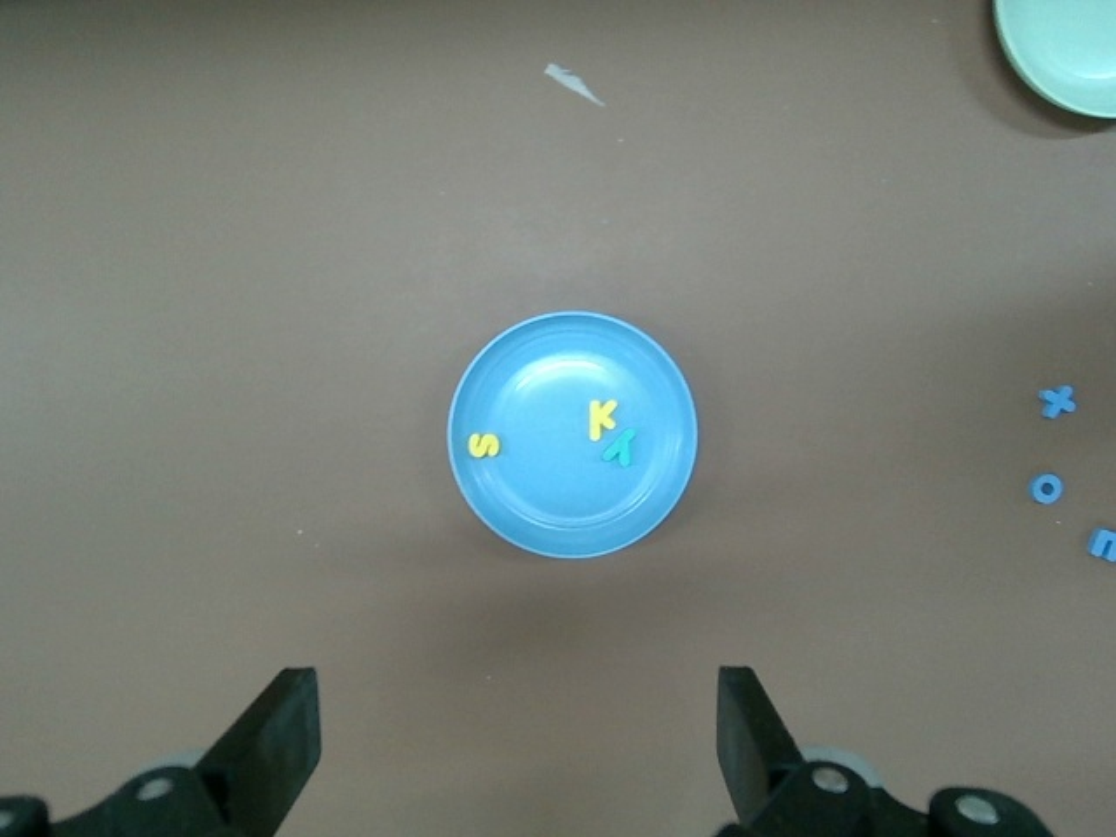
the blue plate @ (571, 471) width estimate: 197 mm
